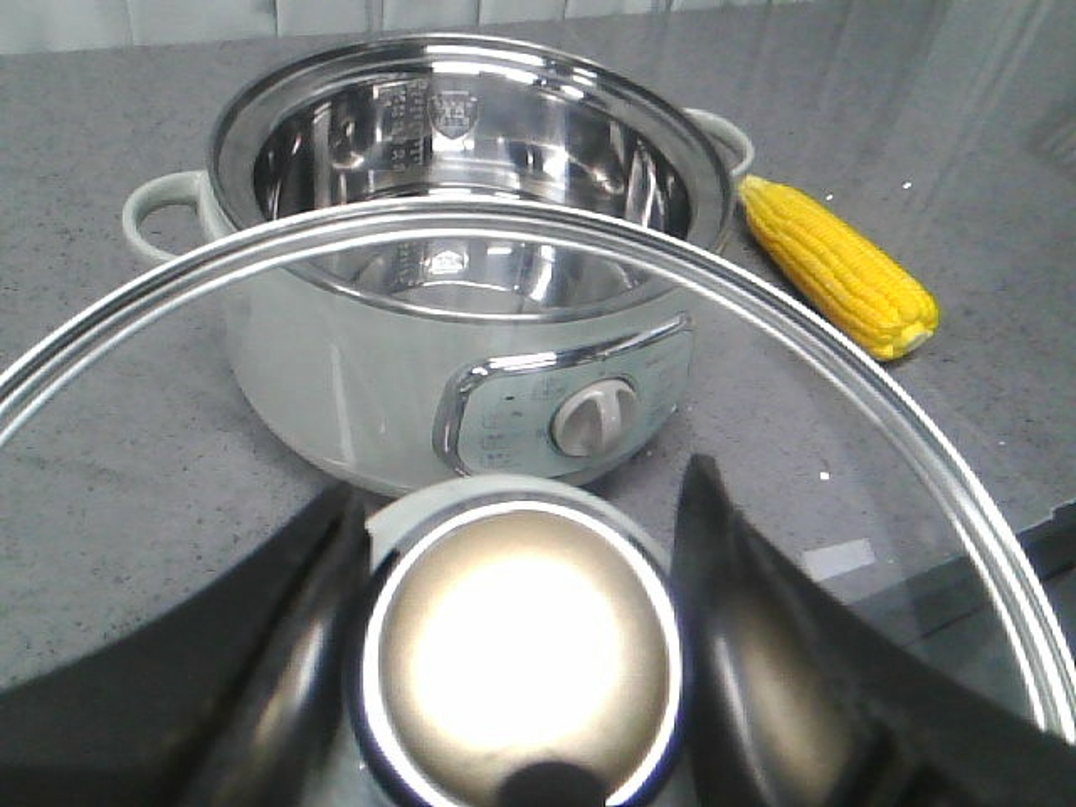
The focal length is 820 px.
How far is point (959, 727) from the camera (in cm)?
6.8
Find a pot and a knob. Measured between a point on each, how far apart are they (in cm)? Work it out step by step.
Pot: pixel (382, 360), depth ≈ 31.9 cm
Knob: pixel (592, 421), depth ≈ 33.5 cm
Gap in the image plane ≈ 8.6 cm
Depth gap = 33.5 - 31.9 = 1.6 cm
Straight-line distance = sqrt(gap in the image plane^2 + depth gap^2) = sqrt(8.6^2 + 1.6^2) = 8.7 cm
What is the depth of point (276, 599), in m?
0.084
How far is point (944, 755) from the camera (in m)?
0.063
